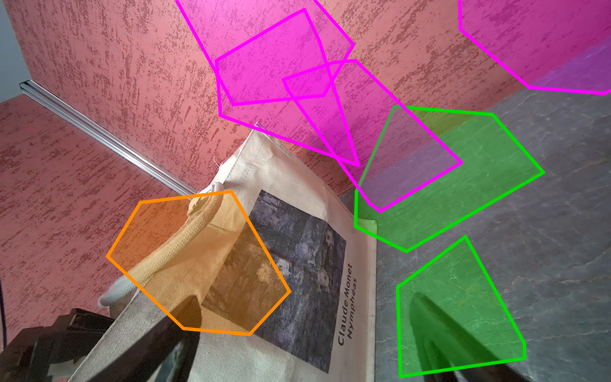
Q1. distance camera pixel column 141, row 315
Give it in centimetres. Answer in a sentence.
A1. The depth is 18.7 cm.

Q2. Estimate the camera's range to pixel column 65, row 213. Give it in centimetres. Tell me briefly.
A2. Estimated at 64.6 cm.

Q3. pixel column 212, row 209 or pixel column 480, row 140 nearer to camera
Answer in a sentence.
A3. The nearer one is pixel column 212, row 209.

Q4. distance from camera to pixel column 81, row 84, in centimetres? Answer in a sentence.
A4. I'd estimate 64.0 cm.

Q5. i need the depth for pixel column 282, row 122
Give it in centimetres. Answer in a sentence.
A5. The depth is 54.4 cm.

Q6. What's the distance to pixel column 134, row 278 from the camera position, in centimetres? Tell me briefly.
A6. 20.6 cm, roughly.

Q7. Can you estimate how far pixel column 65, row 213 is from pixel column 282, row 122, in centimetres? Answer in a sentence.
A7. They're about 71.3 cm apart.

